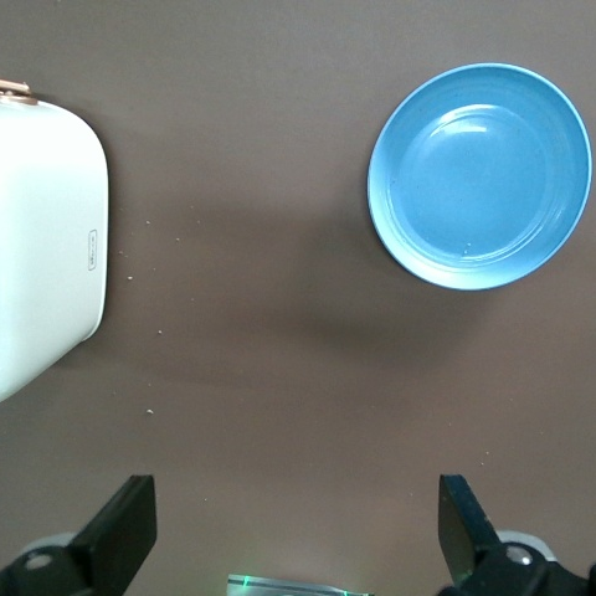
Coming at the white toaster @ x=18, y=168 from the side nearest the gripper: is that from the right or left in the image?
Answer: right
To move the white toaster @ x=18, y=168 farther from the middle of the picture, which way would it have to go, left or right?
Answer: left
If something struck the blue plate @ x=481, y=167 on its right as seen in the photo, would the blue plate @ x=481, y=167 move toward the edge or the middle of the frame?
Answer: the middle
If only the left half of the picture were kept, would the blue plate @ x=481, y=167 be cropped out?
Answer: yes
